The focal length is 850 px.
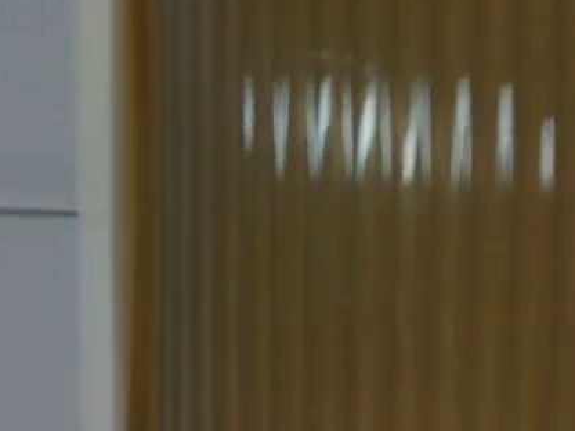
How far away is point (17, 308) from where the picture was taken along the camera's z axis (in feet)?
1.653

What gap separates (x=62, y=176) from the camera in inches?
20.05

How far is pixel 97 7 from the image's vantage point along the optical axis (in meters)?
0.512

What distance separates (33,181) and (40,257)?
0.045 metres

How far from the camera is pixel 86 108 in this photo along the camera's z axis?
0.513 m

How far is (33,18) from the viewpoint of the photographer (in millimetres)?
493

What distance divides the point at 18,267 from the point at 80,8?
0.153m

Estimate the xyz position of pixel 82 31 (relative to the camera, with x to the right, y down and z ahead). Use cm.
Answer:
(-11.8, -10.6, 50.7)

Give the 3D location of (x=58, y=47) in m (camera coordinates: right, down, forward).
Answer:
(-0.129, -0.095, 0.502)

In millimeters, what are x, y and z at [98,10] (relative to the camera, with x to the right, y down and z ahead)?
(-109, -118, 512)

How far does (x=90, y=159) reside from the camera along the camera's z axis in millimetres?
517

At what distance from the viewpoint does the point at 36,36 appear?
1.622 feet

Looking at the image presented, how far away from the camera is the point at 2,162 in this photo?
49.1 cm

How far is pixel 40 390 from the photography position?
1.696 feet
